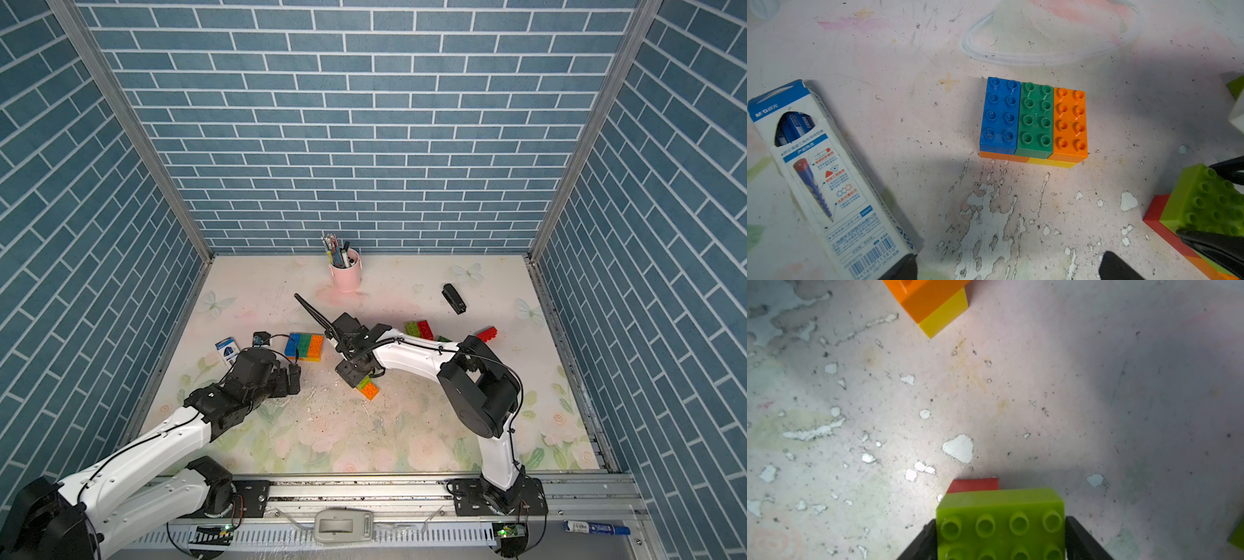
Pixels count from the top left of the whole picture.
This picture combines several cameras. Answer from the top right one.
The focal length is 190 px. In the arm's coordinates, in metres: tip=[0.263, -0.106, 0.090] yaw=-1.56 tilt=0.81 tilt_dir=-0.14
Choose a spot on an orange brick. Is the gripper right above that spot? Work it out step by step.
Orange brick: at (1221, 279)
Where the gripper would land: (996, 237)
Offset right in the picture ≈ 0.212 m
Offset up in the picture ≈ -0.036 m
Picture right, in the arm's axes = (cos(yaw), sin(yaw)) = (cos(-1.56), sin(-1.56)) = (0.011, -1.000)
Picture up, in the arm's axes = (-sin(yaw), cos(yaw)) = (1.000, 0.011)
Move = offset right · picture right + offset up · picture up = 0.212 · (0.011, -1.000) + (-0.036) · (1.000, 0.011) = (-0.034, -0.212) m
Goal = tip + move = (0.263, -0.106) + (-0.034, -0.212) = (0.229, -0.318) m
Distance to move = √((-0.034)² + (-0.212)²) = 0.215 m
Lined up (within 0.02 m)? 0.215 ≥ 0.02, so no
